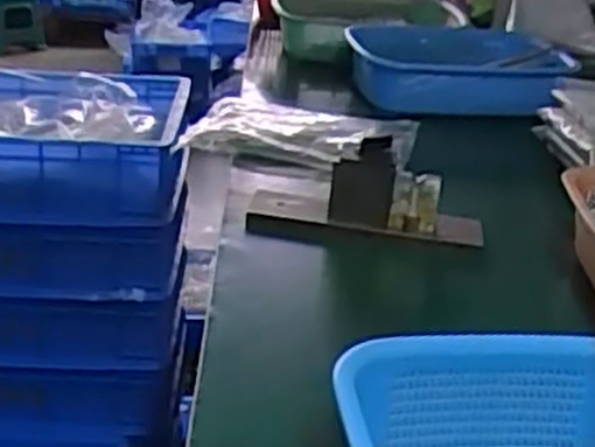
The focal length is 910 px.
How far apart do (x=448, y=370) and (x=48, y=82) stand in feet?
3.085

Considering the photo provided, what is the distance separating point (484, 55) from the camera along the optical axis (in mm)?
1208

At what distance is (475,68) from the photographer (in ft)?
3.792

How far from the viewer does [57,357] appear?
1.200 meters

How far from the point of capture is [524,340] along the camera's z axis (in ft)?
1.774

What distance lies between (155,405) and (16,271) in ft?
0.860

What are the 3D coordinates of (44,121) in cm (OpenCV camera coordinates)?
(-34.6, -13.9, 123.3)

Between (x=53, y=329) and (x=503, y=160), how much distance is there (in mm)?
607

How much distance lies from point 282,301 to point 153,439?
0.593 metres

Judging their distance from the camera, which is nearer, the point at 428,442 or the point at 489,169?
the point at 428,442

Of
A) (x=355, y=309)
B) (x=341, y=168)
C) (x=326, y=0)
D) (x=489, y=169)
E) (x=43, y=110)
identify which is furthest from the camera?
(x=326, y=0)

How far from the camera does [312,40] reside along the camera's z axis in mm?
1354

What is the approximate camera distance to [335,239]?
81.3 cm

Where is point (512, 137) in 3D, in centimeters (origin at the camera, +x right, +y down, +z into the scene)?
(26.2, -10.6, 112.1)

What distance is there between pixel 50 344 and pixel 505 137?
2.092 ft

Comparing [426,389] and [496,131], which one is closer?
[426,389]

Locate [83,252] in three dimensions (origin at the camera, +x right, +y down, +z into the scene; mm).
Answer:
(-266, 36, 1130)

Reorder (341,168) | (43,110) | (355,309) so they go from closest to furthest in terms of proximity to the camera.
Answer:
(355,309), (341,168), (43,110)

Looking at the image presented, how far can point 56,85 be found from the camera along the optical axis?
129.9cm

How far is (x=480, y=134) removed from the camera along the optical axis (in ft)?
3.693

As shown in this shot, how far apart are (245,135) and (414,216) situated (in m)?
0.273

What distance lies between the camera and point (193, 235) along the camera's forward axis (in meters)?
2.488

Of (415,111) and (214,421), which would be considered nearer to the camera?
(214,421)
